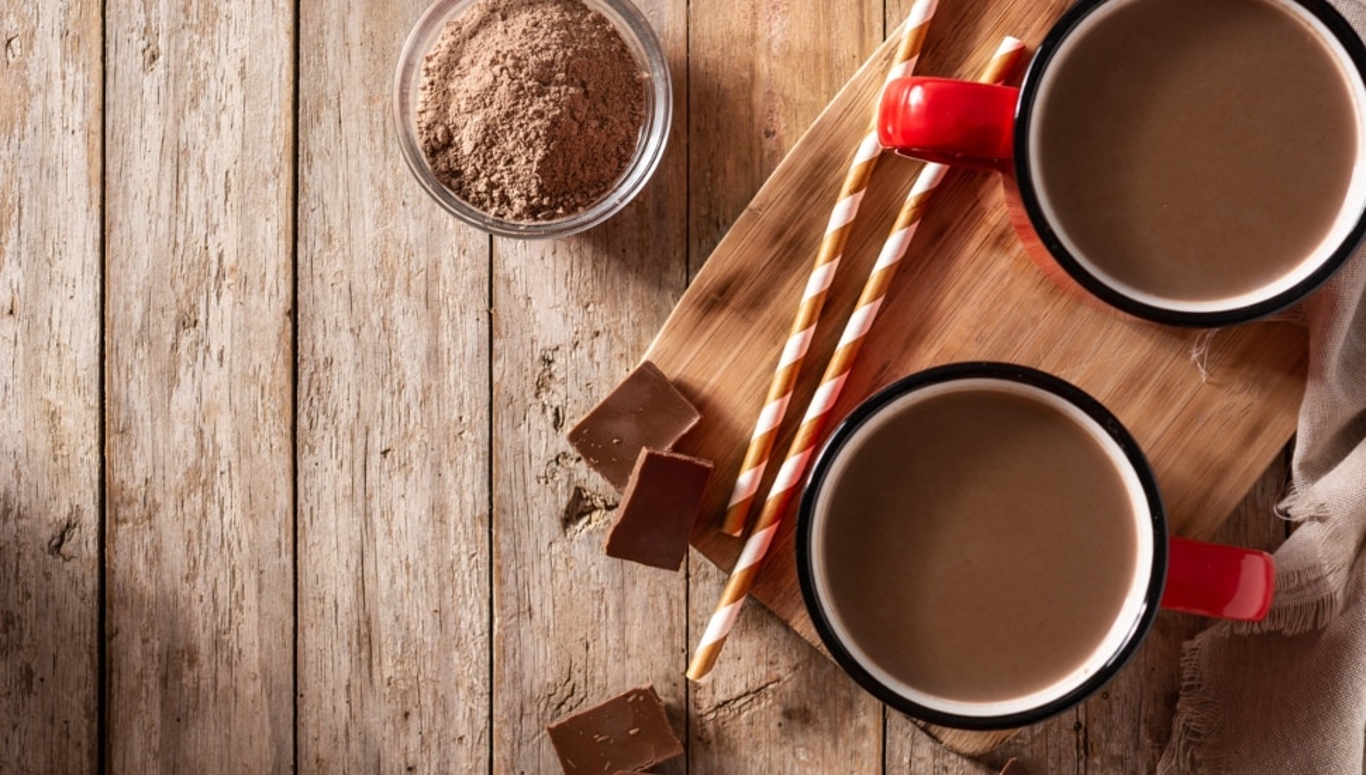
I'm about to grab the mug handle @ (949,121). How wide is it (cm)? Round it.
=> About 2 cm
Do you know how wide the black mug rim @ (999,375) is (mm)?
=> About 89 mm
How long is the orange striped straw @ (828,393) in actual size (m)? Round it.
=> About 0.19 m
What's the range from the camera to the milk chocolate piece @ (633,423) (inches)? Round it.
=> About 16 in
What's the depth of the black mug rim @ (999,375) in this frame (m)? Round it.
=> About 0.37 m
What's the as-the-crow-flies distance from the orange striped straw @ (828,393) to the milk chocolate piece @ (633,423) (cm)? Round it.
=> About 5 cm
